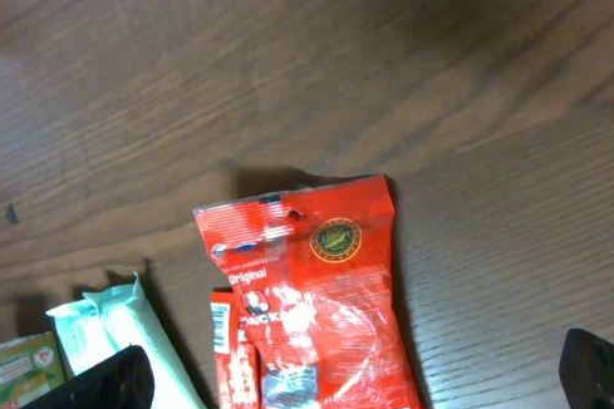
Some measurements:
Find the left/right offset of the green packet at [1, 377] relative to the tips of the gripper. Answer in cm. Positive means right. -23.5
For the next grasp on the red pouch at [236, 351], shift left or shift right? left
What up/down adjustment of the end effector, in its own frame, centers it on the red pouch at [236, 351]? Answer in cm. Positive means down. 11.8
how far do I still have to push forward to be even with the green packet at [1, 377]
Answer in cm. 13.3
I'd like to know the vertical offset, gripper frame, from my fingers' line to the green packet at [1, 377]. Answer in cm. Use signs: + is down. 13.8
